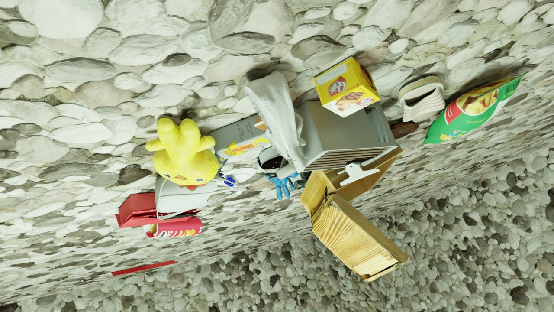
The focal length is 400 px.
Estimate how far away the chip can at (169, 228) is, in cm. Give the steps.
Edge pixels: (143, 231), (202, 225)
True span parallel to the image plane ≈ 21.0 cm
Span in the image = √((202 − 143)² + (231 − 225)²) = 59 px
Distance from the camera = focal length × true span / span in the image = 400 × 21.0 / 59 = 142.4 cm
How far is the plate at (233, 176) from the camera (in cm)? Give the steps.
Edge pixels: (216, 182), (256, 171)
True span parallel to the image plane ≈ 12.2 cm
Span in the image = √((256 − 216)² + (182 − 171)²) = 41 px
Distance from the camera = focal length × true span / span in the image = 400 × 12.2 / 41 = 119.0 cm
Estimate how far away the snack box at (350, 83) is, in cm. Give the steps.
Edge pixels: (319, 100), (370, 75)
True span parallel to the image plane ≈ 10.7 cm
Span in the image = √((370 − 319)² + (100 − 75)²) = 57 px
Distance from the camera = focal length × true span / span in the image = 400 × 10.7 / 57 = 75.1 cm
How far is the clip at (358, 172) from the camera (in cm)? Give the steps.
Edge pixels: (339, 184), (378, 169)
True span parallel to the image plane ≈ 9.9 cm
Span in the image = √((378 − 339)² + (184 − 169)²) = 42 px
Distance from the camera = focal length × true span / span in the image = 400 × 9.9 / 42 = 94.3 cm
